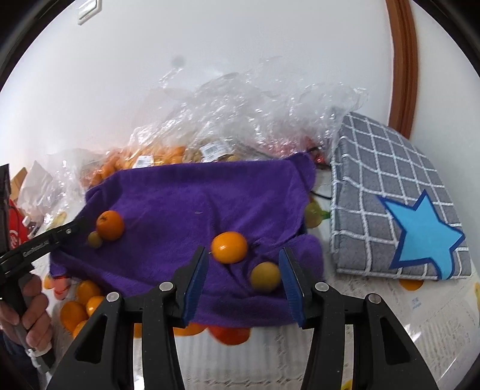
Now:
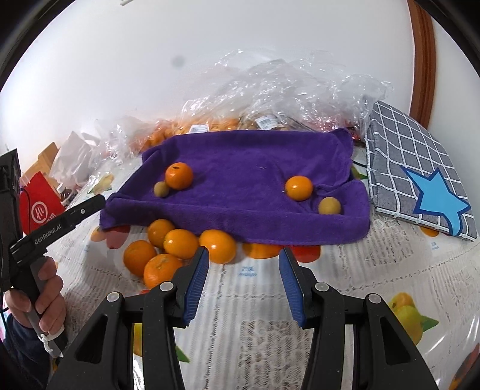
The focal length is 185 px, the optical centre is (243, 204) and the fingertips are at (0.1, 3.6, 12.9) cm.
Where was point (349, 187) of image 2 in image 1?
[296, 246]
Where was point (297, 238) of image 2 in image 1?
[222, 318]
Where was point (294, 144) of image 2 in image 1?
[242, 177]
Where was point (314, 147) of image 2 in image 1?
[265, 180]
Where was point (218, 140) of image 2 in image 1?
[159, 176]
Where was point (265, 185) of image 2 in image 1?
[195, 238]
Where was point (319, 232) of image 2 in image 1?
[247, 312]
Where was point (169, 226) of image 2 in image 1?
[94, 290]
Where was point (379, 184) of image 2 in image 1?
[344, 232]
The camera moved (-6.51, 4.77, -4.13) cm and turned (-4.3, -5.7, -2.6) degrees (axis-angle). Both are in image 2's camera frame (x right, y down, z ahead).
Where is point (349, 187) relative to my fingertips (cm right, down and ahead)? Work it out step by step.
Match in image 1: (296, 246)
Lens distortion: large, but it has little effect on this depth
Corrected for the turn = (296, 246) rotated by (4.3, 5.7, 2.6) degrees = (314, 236)
Shift in y = 236 - 187 = 49 px
Pixels from centre = 236 - 204 = 32 px
Depth = (focal length * move down - pixels from centre * move ahead) / shift = (185 * 4.77 - 32 * (-4.13)) / 49 = (882.45 - (-132.16)) / 49 = 1014.61 / 49 = 20.7 cm
Right of the camera ~ 13.5 cm
Down from the camera ~ -2.0 cm
Offset = (right, down, depth) - fingertips = (13.5, -2.0, 20.7) - (0.1, 3.6, 12.9) = (13.4, -5.6, 7.8) cm
Between the fingers? no
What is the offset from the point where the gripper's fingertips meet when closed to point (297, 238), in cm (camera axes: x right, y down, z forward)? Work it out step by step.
Match in image 1: (222, 318)
Lens distortion: too large to triangulate
Estimated depth ~ 17.4 cm
Right of the camera ~ 5.4 cm
Down from the camera ~ 3.4 cm
Offset = (right, down, depth) - fingertips = (5.4, 3.4, 17.4) - (0.1, 3.6, 12.9) = (5.3, -0.2, 4.5) cm
Between the fingers? no
